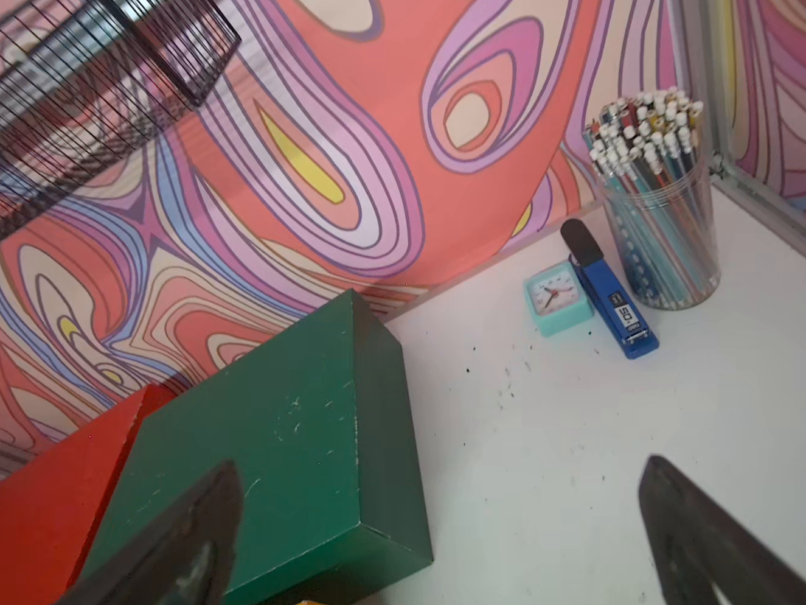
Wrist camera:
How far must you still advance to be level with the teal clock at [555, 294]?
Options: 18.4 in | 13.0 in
13.0 in
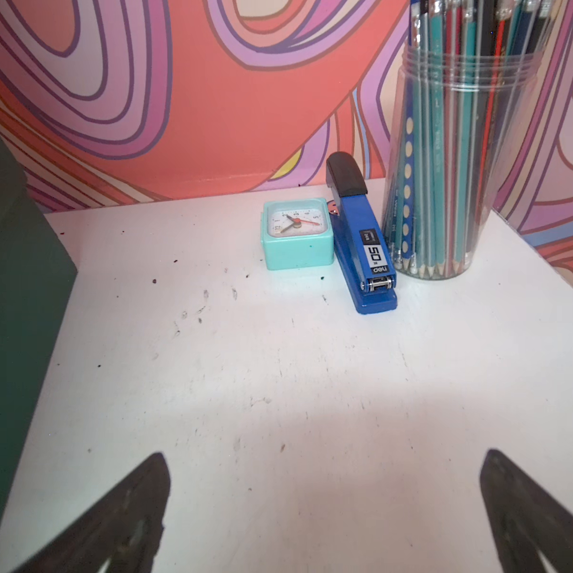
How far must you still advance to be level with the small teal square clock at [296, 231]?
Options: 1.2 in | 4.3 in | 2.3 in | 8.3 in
8.3 in
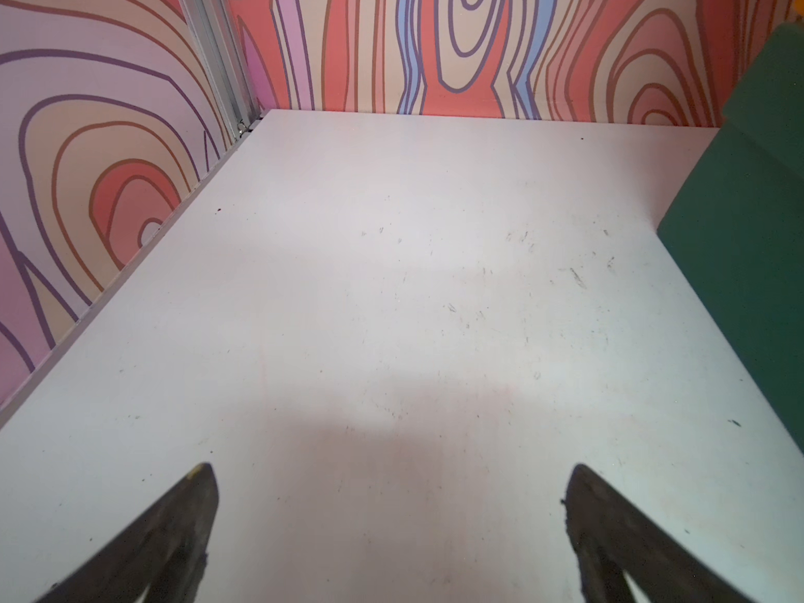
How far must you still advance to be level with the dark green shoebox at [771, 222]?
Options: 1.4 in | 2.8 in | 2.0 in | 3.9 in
3.9 in
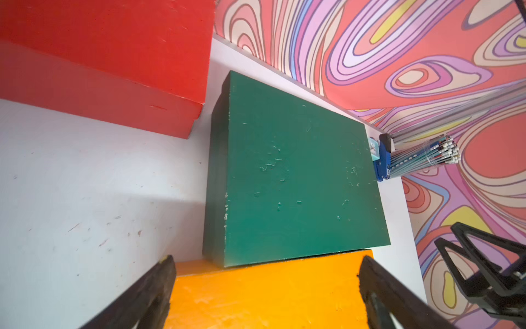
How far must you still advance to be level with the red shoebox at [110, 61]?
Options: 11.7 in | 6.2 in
6.2 in
